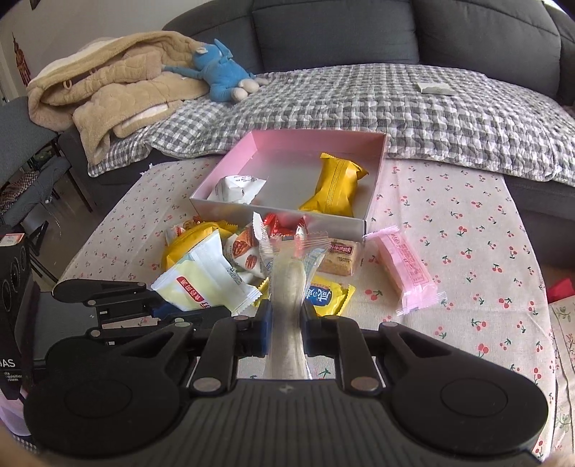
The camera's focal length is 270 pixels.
Would choosing the white packet seen at (232, 188) be an error if the request was for whichever of the white packet seen at (232, 188) and the yellow snack packet seen at (336, 187) is further left in the image? No
If the yellow snack packet seen at (336, 187) were pushed straight toward the white packet seen at (232, 188), which way would it move from the camera's view, left or right? Left
Scanning this photo from bottom to top, which do you reach first, the pink bar packet seen at (418, 291) or the white packet seen at (232, 188)? The pink bar packet
If air were blown at the pink bar packet seen at (418, 291) from the photo's middle outward, which way would the pink bar packet seen at (418, 291) be pushed, left or right? Right
Suppose a cable pulls the pink bar packet seen at (418, 291) and the white packet seen at (232, 188) toward the lens at the same speed. Does the pink bar packet seen at (418, 291) arrive first? Yes
